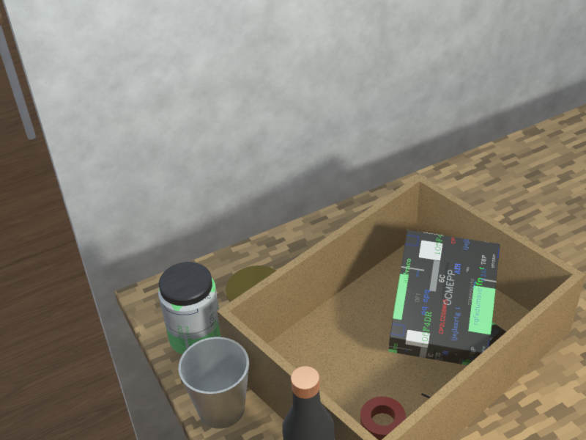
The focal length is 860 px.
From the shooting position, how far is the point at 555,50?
181.5 cm

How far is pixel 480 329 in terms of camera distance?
1123mm

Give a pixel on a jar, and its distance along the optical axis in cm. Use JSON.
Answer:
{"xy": [188, 304], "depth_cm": 116.7}

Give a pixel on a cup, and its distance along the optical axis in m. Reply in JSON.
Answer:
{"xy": [214, 375], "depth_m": 1.177}

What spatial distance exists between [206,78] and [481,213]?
50.7 cm

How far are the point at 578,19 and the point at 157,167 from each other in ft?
3.084

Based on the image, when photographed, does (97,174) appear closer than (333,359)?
No

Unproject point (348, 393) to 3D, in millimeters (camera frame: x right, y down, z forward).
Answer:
(76, 238, 1180)

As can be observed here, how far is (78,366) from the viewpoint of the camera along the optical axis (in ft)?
7.274

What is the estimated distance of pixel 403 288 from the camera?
45.59 inches

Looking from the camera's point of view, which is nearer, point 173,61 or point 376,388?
point 376,388

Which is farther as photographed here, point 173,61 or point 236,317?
point 173,61

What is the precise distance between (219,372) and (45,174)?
1.814m

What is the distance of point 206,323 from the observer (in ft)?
3.946

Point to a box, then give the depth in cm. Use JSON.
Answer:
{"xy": [444, 298], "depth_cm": 114.7}

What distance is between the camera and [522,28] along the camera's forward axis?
1724mm

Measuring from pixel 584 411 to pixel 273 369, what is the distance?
0.420m

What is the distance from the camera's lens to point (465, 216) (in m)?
1.278

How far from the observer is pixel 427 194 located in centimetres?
132.2

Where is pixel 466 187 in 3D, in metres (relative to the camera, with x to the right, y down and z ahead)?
(0.301, -0.056, 1.487)
